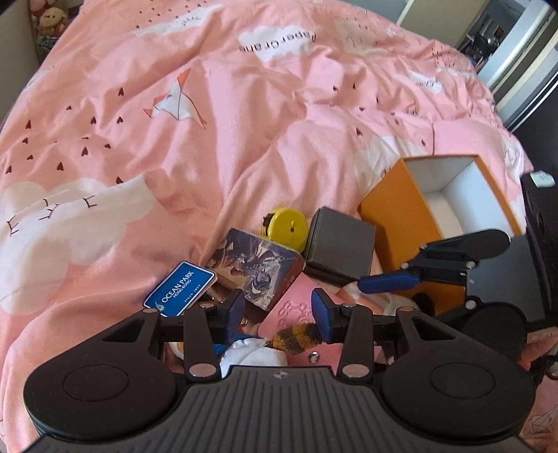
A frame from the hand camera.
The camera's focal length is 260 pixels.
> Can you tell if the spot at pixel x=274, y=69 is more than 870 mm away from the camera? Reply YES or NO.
NO
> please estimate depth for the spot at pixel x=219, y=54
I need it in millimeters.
Around 384 mm
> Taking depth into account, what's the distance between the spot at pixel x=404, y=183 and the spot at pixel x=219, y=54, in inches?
Around 15.3 in
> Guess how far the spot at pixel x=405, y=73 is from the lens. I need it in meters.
Around 0.560 m
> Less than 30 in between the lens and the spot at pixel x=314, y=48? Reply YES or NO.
YES
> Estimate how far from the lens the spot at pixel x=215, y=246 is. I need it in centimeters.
Around 25.4 cm
